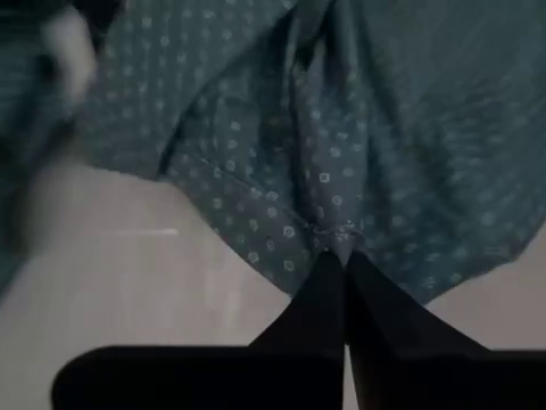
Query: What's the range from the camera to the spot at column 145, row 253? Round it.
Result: 23 centimeters
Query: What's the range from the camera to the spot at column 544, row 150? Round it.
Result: 19 centimeters
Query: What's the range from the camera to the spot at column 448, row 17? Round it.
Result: 20 centimeters
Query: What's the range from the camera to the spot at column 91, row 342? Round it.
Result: 23 centimeters
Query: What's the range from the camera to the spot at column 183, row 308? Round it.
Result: 22 centimeters
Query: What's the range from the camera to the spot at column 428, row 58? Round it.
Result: 19 centimeters
